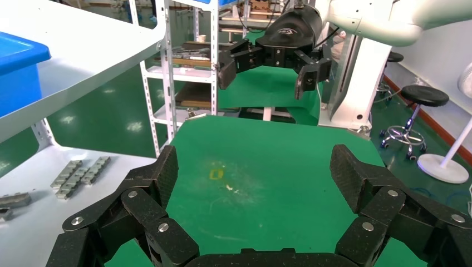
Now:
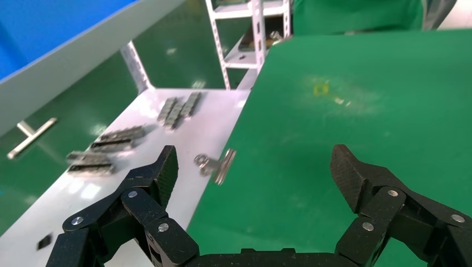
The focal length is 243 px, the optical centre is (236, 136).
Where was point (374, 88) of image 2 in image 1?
[260, 177]
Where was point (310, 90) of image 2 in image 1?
[207, 173]
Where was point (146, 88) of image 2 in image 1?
[50, 144]
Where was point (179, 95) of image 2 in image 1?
[85, 158]
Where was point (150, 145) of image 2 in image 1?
[34, 216]
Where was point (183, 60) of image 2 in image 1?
[114, 106]
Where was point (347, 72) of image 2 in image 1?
[243, 157]
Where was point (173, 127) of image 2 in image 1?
[69, 195]
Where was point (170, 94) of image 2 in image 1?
[75, 155]
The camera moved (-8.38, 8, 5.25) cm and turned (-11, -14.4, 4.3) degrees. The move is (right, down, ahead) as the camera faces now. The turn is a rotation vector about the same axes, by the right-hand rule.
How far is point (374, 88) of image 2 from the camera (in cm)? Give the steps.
In image 1: (260, 177)
Lens distortion: small
Without the rotation = (260, 177) rotated by (11, 14.4, -4.3) degrees = (325, 126)
Disparity in x = 325 - 374 = -49 px
Pixels from centre = 325 - 236 = 89 px
Depth = (focal length × move right - pixels from centre × move ahead) / disparity = (243 × (-8.38) - 89 × 5.25) / (-49) = (-2036.34 - 467.25) / (-49) = -2503.59 / (-49) = 51.1 cm
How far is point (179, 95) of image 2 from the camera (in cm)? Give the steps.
In image 1: (85, 158)
Lens distortion: small
Without the rotation = (85, 158) rotated by (11, 14.4, -4.3) degrees = (160, 119)
Disparity in y = 119 - 95 = 24 px
Pixels from centre = 119 - 136 = -17 px
Depth = (focal length × move down - pixels from centre × move ahead) / disparity = (243 × 8 - (-17) × 5.25) / 24 = (1944 - (-89.25)) / 24 = 2033.25 / 24 = 84.7 cm
